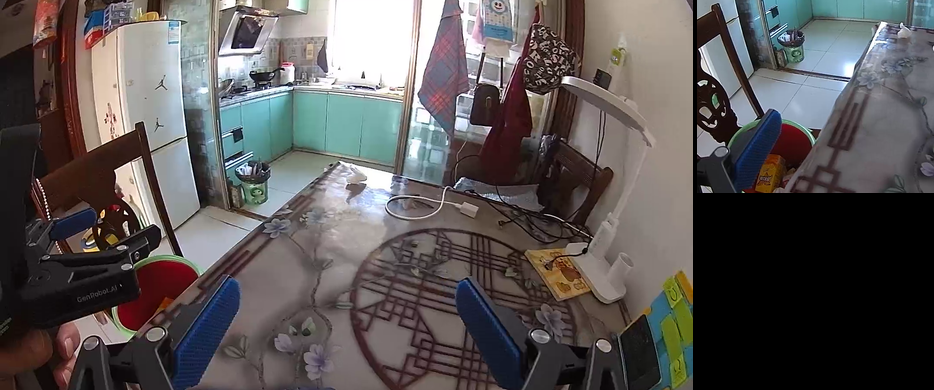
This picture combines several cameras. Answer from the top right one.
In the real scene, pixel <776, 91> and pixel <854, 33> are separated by 1.33 meters, point to point.
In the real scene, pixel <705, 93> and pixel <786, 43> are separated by 1.38 meters, point to point.
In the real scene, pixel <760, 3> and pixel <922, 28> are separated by 1.40 meters, point to point.
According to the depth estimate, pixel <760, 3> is 1.53 meters from the camera.
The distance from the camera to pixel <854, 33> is 2.37 meters.
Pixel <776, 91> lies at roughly 1.71 meters from the camera.
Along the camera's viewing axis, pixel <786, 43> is 1.84 meters out.
